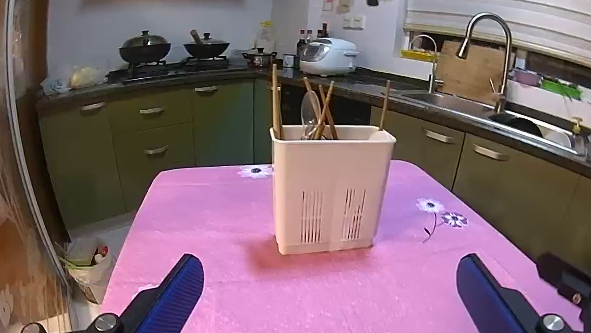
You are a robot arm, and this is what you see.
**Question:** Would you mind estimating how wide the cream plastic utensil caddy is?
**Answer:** 5.4 inches

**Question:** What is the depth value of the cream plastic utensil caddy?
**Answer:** 14.2 inches

